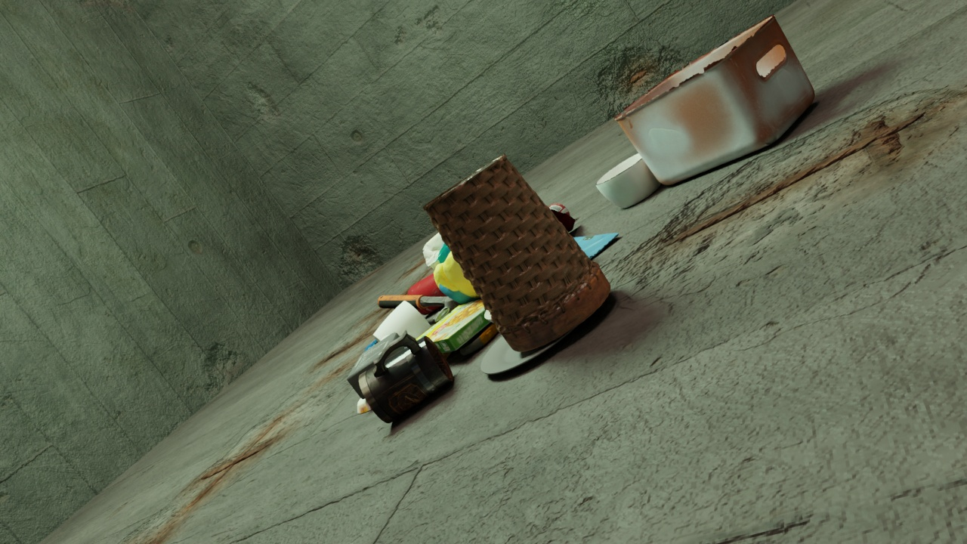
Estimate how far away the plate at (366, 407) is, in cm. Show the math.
Edge pixels: (355, 411), (451, 370)
Physical size ≈ 17.5 cm
Size in pixels = √((451 − 355)² + (411 − 370)²) = 104 px
Focal length ≈ 690 px
Depth = focal length × physical size ÷ size in pixels = 690 × 17.5 ÷ 104 = 116.1 cm
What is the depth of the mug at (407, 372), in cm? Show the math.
Edge pixels: (360, 401), (438, 349)
Physical size ≈ 13.0 cm
Size in pixels = √((438 − 360)² + (401 − 349)²) = 94 px
Depth = focal length × physical size ÷ size in pixels = 690 × 13.0 ÷ 94 = 95.4 cm
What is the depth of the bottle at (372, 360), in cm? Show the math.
Edge pixels: (405, 332), (359, 397)
Physical size ≈ 13.6 cm
Size in pixels = √((405 − 359)² + (397 − 332)²) = 80 px
Depth = focal length × physical size ÷ size in pixels = 690 × 13.6 ÷ 80 = 117.3 cm
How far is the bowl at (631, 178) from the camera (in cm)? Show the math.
Edge pixels: (605, 197), (649, 168)
Physical size ≈ 9.6 cm
Size in pixels = √((649 − 605)² + (197 − 168)²) = 53 px
Depth = focal length × physical size ÷ size in pixels = 690 × 9.6 ÷ 53 = 125.0 cm
